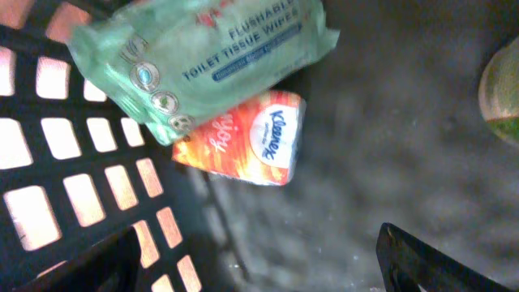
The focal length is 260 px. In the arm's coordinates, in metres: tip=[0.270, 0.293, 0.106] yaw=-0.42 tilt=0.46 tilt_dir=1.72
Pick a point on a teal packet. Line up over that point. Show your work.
Teal packet: at (182, 56)
Going straight down, the gripper lands at: (291, 189)
Offset right in the picture ≈ -0.041 m
Offset up in the picture ≈ 0.073 m
Picture right, in the arm's axes = (cos(yaw), sin(yaw)) = (cos(-0.42), sin(-0.42)) = (0.913, -0.408)
Picture up, in the arm's axes = (-sin(yaw), cos(yaw)) = (0.408, 0.913)
Move = offset right × picture right + offset up × picture up = -0.041 × (0.913, -0.408) + 0.073 × (0.408, 0.913) = (-0.008, 0.083) m
New position = tip + move = (0.270, 0.293) + (-0.008, 0.083) = (0.262, 0.376) m
Distance to move = √((-0.008)² + 0.083²) = 0.083 m
Lined up before the move (within 0.02 m)? 0.083 ≥ 0.02, so no
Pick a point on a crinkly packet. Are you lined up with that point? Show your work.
Crinkly packet: at (240, 147)
Going straight down, the gripper lands at: (291, 189)
Offset right in the picture ≈ -0.026 m
Offset up in the picture ≈ 0.029 m
Picture right, in the arm's axes = (cos(yaw), sin(yaw)) = (cos(-0.42), sin(-0.42)) = (0.913, -0.408)
Picture up, in the arm's axes = (-sin(yaw), cos(yaw)) = (0.408, 0.913)
Move = offset right × picture right + offset up × picture up = -0.026 × (0.913, -0.408) + 0.029 × (0.408, 0.913) = (-0.012, 0.037) m
New position = tip + move = (0.270, 0.293) + (-0.012, 0.037) = (0.258, 0.330) m
Distance to move = √((-0.012)² + 0.037²) = 0.039 m
Lined up (within 0.02 m)? 0.039 ≥ 0.02, so no
